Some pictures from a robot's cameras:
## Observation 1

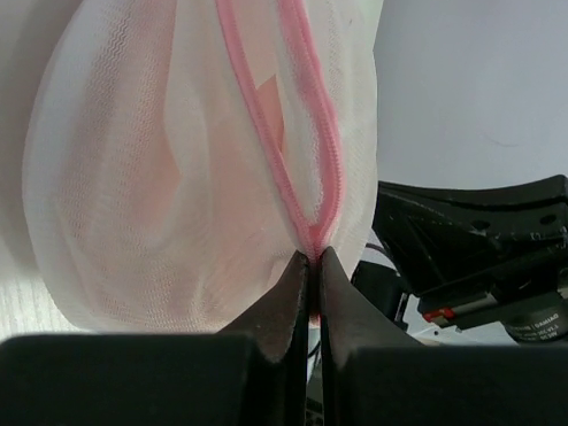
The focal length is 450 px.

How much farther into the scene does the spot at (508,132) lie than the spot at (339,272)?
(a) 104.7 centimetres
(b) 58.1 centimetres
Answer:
(b)
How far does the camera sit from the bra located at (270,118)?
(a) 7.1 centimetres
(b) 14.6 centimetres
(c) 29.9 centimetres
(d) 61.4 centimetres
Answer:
(b)
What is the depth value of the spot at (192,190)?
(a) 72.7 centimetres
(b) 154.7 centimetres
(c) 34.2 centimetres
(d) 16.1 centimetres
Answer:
(d)
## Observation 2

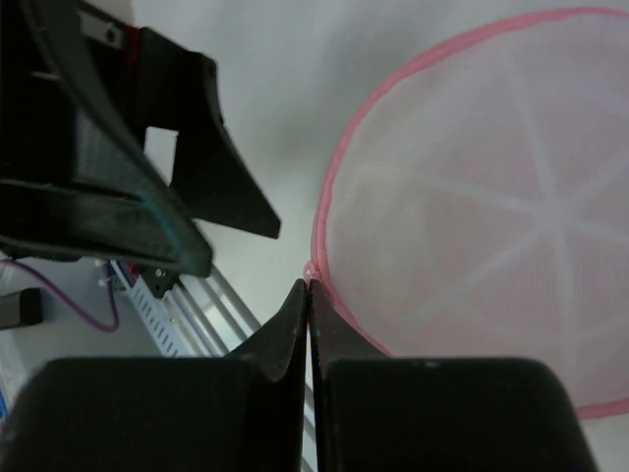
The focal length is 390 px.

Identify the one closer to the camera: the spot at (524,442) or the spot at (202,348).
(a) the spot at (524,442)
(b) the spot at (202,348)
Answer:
(a)
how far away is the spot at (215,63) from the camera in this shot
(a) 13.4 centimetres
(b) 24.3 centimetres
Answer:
(b)
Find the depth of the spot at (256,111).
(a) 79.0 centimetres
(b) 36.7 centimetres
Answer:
(b)
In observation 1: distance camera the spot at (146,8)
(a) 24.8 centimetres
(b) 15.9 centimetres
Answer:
(b)
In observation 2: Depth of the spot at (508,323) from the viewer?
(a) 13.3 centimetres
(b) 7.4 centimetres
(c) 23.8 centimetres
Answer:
(c)
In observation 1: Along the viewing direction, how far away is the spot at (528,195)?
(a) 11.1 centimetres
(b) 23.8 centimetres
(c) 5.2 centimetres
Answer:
(b)
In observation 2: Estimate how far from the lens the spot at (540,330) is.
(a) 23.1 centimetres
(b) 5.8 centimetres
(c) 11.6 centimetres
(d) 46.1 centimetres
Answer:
(a)
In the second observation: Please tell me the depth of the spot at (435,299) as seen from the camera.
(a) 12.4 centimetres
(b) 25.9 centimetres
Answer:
(b)
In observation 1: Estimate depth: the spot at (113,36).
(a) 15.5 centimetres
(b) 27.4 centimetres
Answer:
(a)
